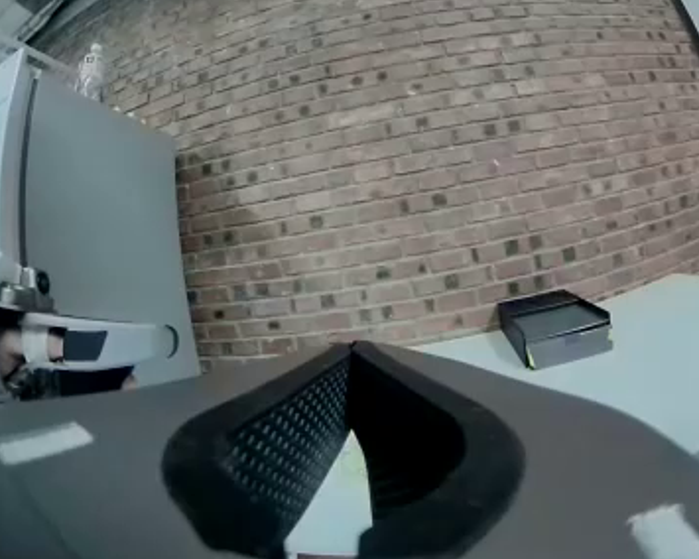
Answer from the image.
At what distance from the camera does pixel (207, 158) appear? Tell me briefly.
Around 0.883 m.
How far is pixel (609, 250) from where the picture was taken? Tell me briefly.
It's roughly 0.751 m from the lens.
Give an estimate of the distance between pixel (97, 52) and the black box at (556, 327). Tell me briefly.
roughly 1.355 m
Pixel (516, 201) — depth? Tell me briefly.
Pixel (516, 201) sits about 0.770 m away.
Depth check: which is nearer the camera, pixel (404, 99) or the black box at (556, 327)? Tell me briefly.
The black box at (556, 327) is in front.
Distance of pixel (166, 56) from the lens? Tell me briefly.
Pixel (166, 56) sits about 0.847 m away.
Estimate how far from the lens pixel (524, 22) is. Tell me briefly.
Its depth is about 0.650 m.
